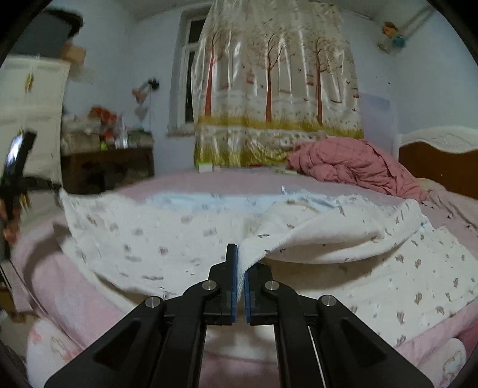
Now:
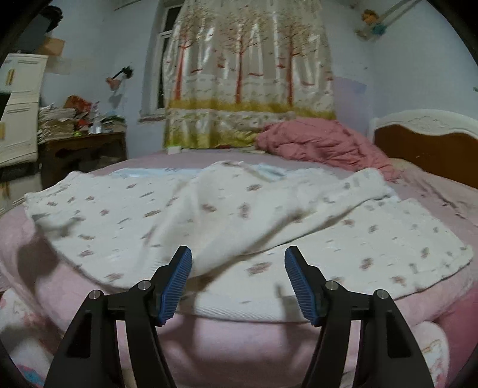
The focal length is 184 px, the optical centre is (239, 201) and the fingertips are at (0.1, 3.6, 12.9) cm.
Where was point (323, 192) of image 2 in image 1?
[378, 229]
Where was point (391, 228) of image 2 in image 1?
[431, 261]
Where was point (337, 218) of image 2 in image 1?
[390, 253]
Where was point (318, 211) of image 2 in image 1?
[376, 248]
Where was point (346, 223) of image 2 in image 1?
[398, 259]
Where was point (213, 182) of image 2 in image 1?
[280, 221]
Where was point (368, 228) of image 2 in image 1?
[415, 262]
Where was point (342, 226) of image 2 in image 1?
[396, 262]
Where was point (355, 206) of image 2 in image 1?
[404, 241]
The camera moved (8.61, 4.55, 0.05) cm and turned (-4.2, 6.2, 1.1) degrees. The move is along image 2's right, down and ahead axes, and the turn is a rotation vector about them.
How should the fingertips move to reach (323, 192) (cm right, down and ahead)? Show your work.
Match in image 1: (378, 229)
Lens distortion: too large to triangulate
Depth ≈ 31.8 cm
Right of the camera ≈ 15.7 cm
Down from the camera ≈ -1.7 cm
Offset = (right, down, depth) - fingertips = (15.7, -1.7, 31.8) - (0.1, 3.6, 12.9) = (15.6, -5.3, 18.9) cm
Between the fingers? no
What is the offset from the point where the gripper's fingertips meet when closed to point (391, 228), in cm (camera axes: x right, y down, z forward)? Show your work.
Match in image 1: (431, 261)
Lens distortion: too large to triangulate
Depth ≈ 22.4 cm
Right of the camera ≈ 25.2 cm
Down from the camera ≈ 4.5 cm
Offset = (right, down, depth) - fingertips = (25.2, 4.5, 22.4) - (0.1, 3.6, 12.9) = (25.1, 0.9, 9.5) cm
Between the fingers? no
